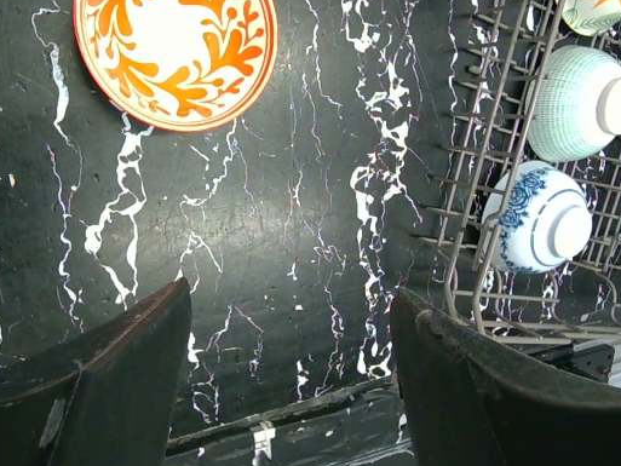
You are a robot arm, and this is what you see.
the point at (x=124, y=331) z distance from camera (cm) ... 9.8
point-to-point distance the point at (x=230, y=213)–the point at (x=124, y=331) (cm) ... 27.2
estimated 3D distance, the point at (x=231, y=361) to the point at (x=311, y=222) (cm) ... 13.6
the point at (x=311, y=222) depth estimate (cm) ... 40.0
